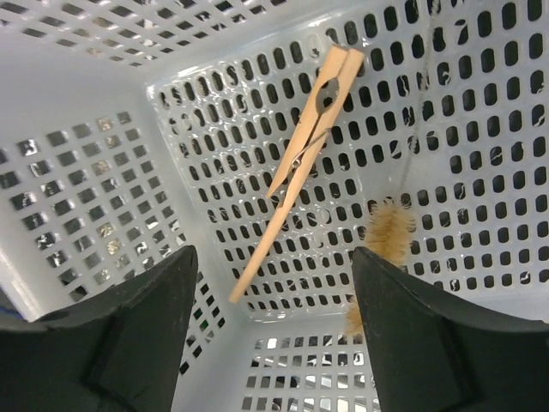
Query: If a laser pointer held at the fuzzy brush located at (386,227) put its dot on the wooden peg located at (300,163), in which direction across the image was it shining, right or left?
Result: left
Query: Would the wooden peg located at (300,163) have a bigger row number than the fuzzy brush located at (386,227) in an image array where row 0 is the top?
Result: no
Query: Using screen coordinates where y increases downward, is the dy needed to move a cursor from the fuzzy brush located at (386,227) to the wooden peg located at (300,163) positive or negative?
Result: negative
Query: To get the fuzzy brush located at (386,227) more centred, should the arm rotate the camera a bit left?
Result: no
